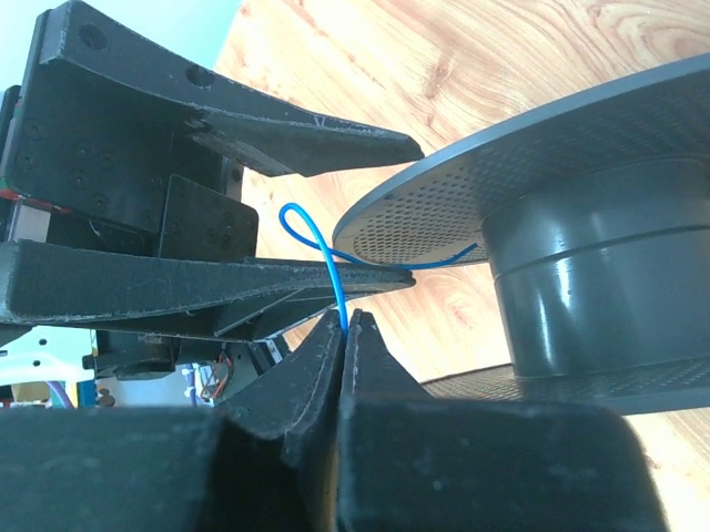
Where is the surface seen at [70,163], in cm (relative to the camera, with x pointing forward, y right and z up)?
(14.6, -8.7, 3.1)

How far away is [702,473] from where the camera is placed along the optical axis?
237mm

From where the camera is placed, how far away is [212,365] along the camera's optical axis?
55.6 cm

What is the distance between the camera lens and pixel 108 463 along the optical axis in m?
0.03

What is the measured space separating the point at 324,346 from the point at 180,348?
16.96 inches

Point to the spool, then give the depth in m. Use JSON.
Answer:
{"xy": [607, 266], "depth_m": 0.138}

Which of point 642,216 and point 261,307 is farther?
point 261,307

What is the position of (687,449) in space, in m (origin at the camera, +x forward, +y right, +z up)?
(0.242, 0.172, -0.095)

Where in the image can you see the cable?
(335,277)

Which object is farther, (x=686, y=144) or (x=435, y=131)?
(x=435, y=131)

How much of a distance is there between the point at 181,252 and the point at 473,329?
8.66 inches

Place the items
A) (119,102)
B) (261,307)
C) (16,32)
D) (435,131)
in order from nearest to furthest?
(119,102), (261,307), (435,131), (16,32)

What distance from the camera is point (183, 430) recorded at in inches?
1.31

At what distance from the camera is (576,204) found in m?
0.14

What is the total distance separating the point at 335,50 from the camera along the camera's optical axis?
440 mm

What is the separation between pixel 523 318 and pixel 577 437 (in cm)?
13.7

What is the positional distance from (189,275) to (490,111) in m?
0.25

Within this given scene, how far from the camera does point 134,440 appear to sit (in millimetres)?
32

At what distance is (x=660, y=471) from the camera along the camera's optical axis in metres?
0.25
